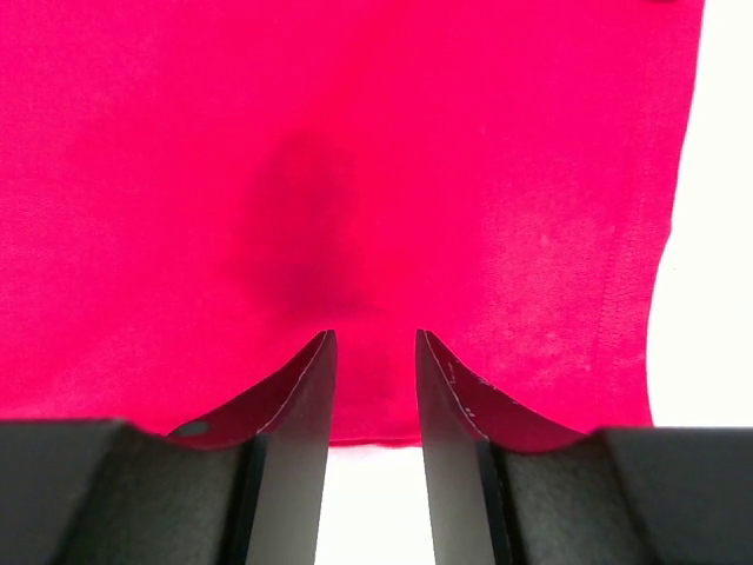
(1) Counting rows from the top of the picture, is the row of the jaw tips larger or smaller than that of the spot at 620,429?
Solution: Smaller.
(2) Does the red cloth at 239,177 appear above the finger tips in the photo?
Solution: Yes.
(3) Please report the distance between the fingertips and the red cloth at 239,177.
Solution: 0.076 m.
